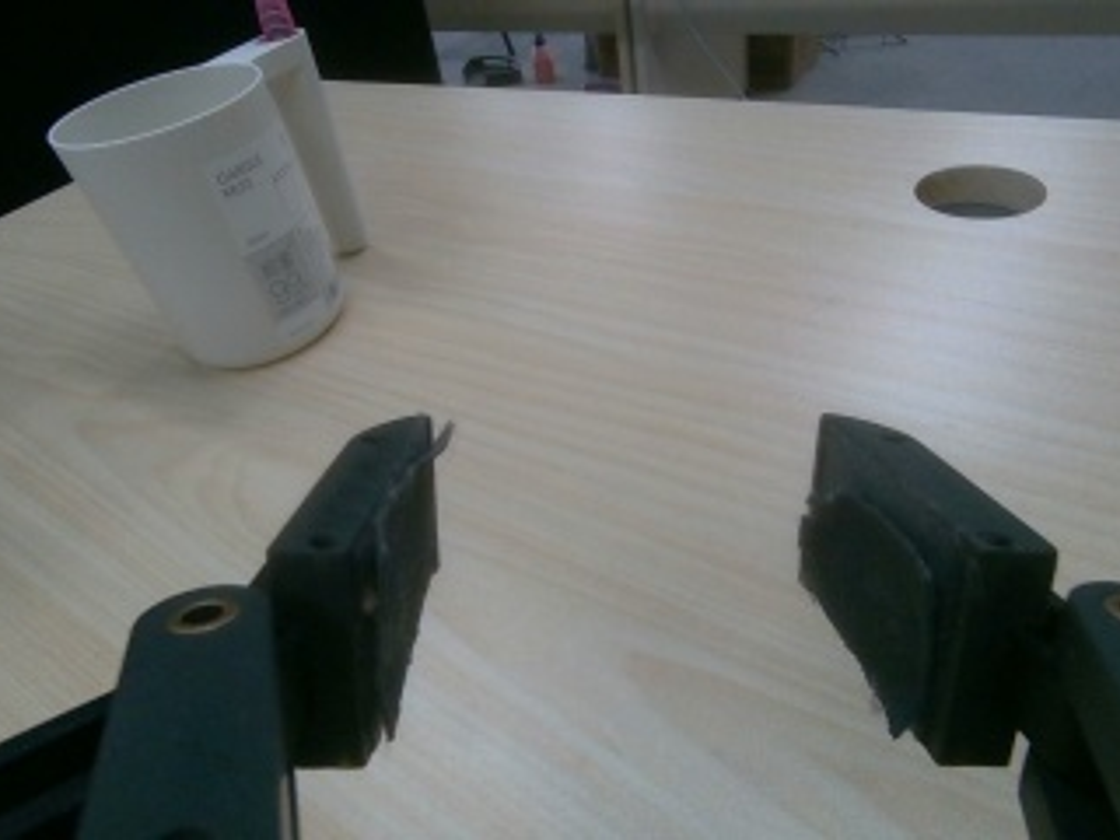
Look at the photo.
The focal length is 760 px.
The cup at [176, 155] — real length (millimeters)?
117
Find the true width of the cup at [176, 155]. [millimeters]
70
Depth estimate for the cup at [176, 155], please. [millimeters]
248
